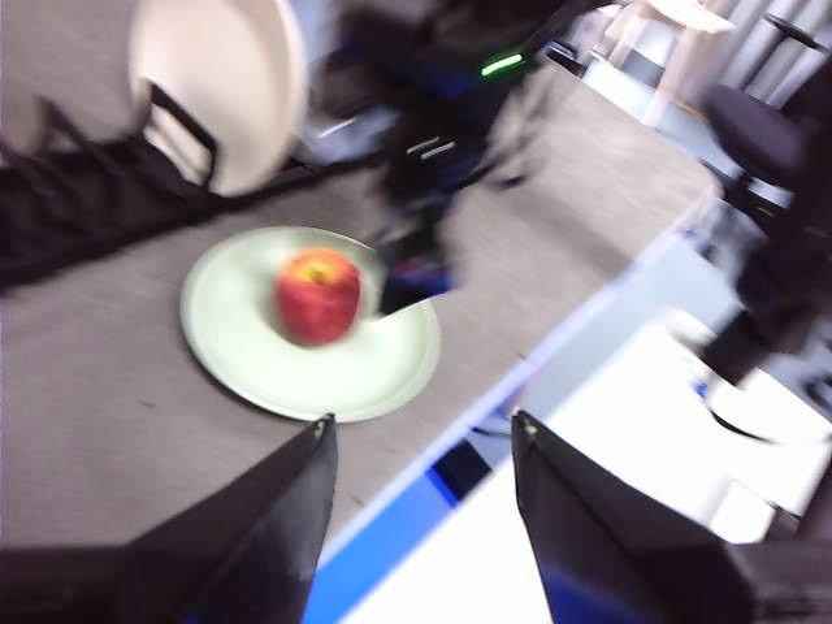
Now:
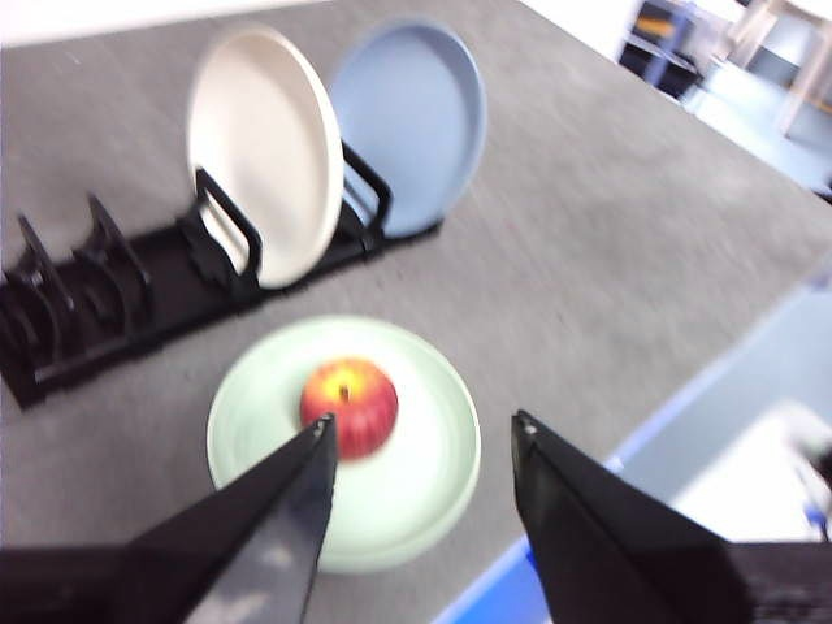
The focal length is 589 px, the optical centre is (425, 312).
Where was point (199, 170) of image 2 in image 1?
[152, 85]
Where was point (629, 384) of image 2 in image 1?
[550, 292]
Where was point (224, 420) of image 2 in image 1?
[198, 309]
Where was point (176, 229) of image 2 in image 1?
[122, 145]
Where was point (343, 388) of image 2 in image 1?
[317, 271]
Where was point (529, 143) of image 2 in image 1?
hidden
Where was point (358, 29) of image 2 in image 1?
out of view
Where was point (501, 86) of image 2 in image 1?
hidden
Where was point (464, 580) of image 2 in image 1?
[428, 439]
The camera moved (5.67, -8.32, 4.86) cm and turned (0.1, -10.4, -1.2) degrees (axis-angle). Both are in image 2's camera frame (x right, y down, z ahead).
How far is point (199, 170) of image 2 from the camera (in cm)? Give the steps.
In image 1: (152, 85)
Lens distortion: small
Corrected for the turn = (152, 85) rotated by (-0.1, 10.4, 1.2) degrees = (278, 96)
Shift in x = 278 − 199 = 79 px
Pixels from centre = 278 − 425 = -147 px
Depth = (focal length × move right − pixels from centre × move ahead) / shift = (589 × 5.67 − (-147) × 4.86) / 79 = (3339.63 − (-714.42)) / 79 = 4054.05 / 79 = 51.3 cm
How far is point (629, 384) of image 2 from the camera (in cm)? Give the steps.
In image 1: (550, 292)
Lens distortion: small
Corrected for the turn = (550, 292) rotated by (-0.1, 10.4, 1.2) degrees = (668, 296)
Shift in y = 296 − 384 = -88 px
Pixels from centre = 296 − 312 = -16 px
Depth = (focal length × move down − pixels from centre × move ahead) / shift = (589 × (-8.32) − (-16) × 4.86) / (-88) = (-4900.48 − (-77.76)) / (-88) = -4822.72 / (-88) = 54.8 cm
